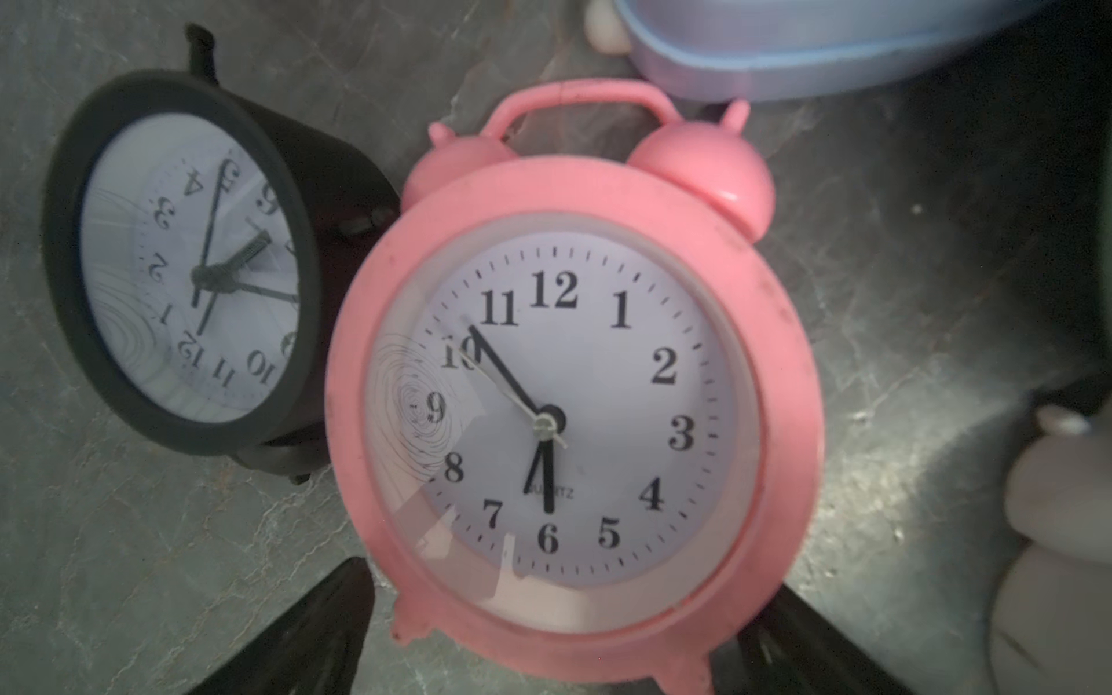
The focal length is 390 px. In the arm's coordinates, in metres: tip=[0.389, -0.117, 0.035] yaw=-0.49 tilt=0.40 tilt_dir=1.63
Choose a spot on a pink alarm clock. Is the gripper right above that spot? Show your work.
Pink alarm clock: at (573, 397)
Where the gripper would land: (552, 571)
Offset right in the picture ~ 0.005 m
Offset up in the picture ~ 0.042 m
Picture right, in the arm's axes = (cos(yaw), sin(yaw)) = (cos(-0.49), sin(-0.49)) = (0.882, -0.471)
Picture up, in the arm's axes = (-sin(yaw), cos(yaw)) = (0.471, 0.882)
Move = offset right * picture right + offset up * picture up = 0.005 * (0.882, -0.471) + 0.042 * (0.471, 0.882) = (0.024, 0.035) m
New position = tip + move = (0.389, -0.117) + (0.024, 0.035) = (0.413, -0.082) m
Length of the move = sqrt(0.024**2 + 0.035**2) = 0.042 m
Lined up (within 0.02 m)? 0.042 >= 0.02, so no
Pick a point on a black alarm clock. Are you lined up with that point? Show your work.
Black alarm clock: at (218, 215)
Where the gripper would land: (552, 571)
Offset right in the picture ~ -0.086 m
Offset up in the picture ~ 0.082 m
Picture right, in the arm's axes = (cos(yaw), sin(yaw)) = (cos(-0.49), sin(-0.49)) = (0.882, -0.471)
Picture up, in the arm's axes = (-sin(yaw), cos(yaw)) = (0.471, 0.882)
Move = offset right * picture right + offset up * picture up = -0.086 * (0.882, -0.471) + 0.082 * (0.471, 0.882) = (-0.037, 0.113) m
New position = tip + move = (0.389, -0.117) + (-0.037, 0.113) = (0.352, -0.004) m
Length of the move = sqrt((-0.037)**2 + 0.113**2) = 0.119 m
Lined up (within 0.02 m)? 0.119 >= 0.02, so no
